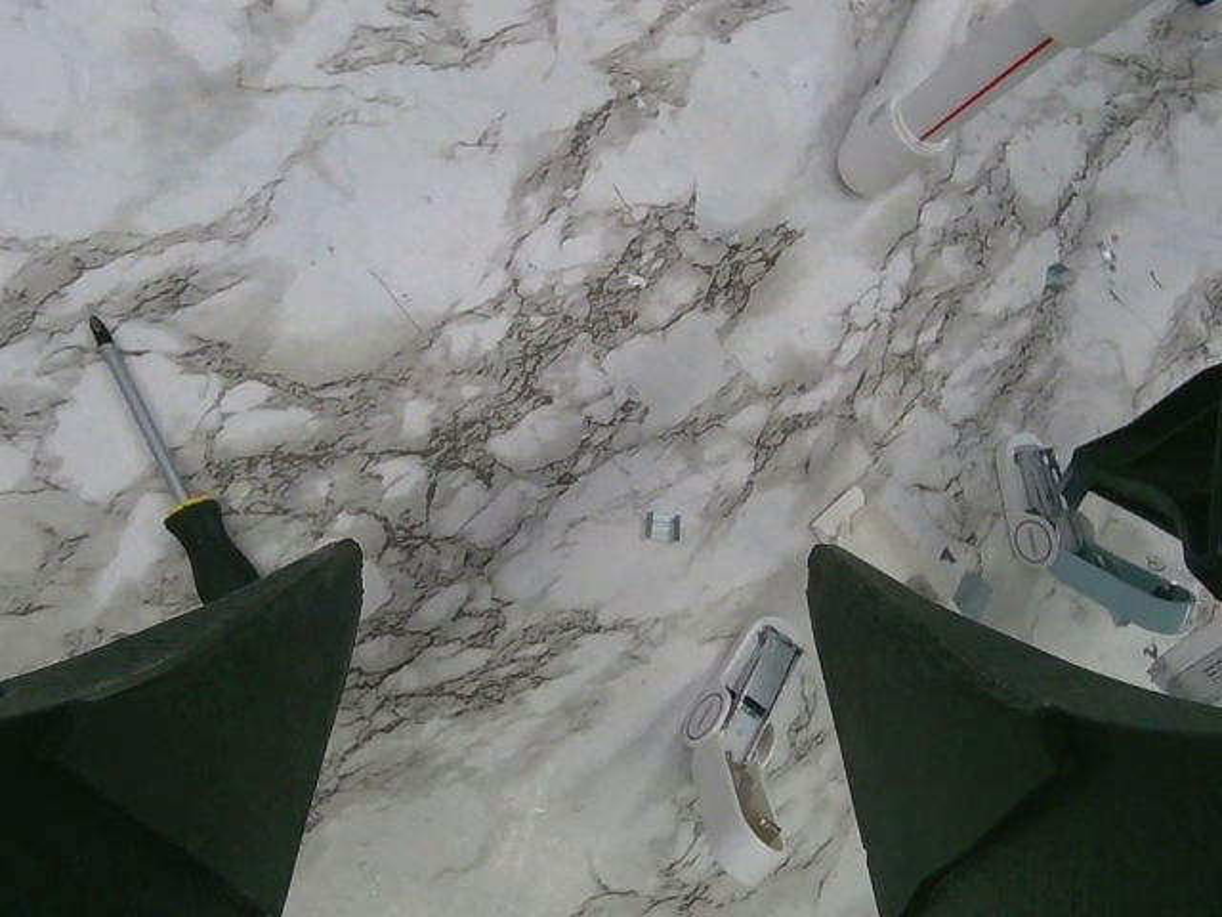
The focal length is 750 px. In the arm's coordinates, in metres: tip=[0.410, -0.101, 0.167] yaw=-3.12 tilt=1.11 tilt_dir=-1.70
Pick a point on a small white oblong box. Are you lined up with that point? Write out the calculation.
Small white oblong box: at (728, 726)
Where the gripper would land if it went straight down: (484, 594)
Offset right in the image ≈ 0.092 m
Offset up in the image ≈ -0.050 m
Image right, in the arm's axes = (cos(yaw), sin(yaw)) = (cos(-3.12), sin(-3.12)) = (-1.000, -0.022)
Image up, in the arm's axes = (-sin(yaw), cos(yaw)) = (0.022, -1.000)
Move = offset right × image right + offset up × image up = 0.092 × (-1.000, -0.022) + (-0.050) × (0.022, -1.000) = (-0.093, 0.048) m
Goal = tip + move = (0.410, -0.101) + (-0.093, 0.048) = (0.317, -0.053) m
Length of the move = √((-0.093)² + 0.048²) = 0.105 m
Lined up (within 0.02 m)? 0.105 ≥ 0.02, so no
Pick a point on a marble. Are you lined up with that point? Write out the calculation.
Marble: at (468, 285)
Where the gripper would land if it went straight down: (484, 594)
Offset right in the image ≈ -0.012 m
Offset up in the image ≈ 0.124 m
Image right, in the arm's axes = (cos(yaw), sin(yaw)) = (cos(-3.12), sin(-3.12)) = (-1.000, -0.022)
Image up, in the arm's axes = (-sin(yaw), cos(yaw)) = (0.022, -1.000)
Move = offset right × image right + offset up × image up = -0.012 × (-1.000, -0.022) + 0.124 × (0.022, -1.000) = (0.015, -0.124) m
Goal = tip + move = (0.410, -0.101) + (0.015, -0.124) = (0.425, -0.225) m
Length of the move = √(0.015² + (-0.124)²) = 0.125 m
Lined up (within 0.02 m)? 0.125 ≥ 0.02, so no
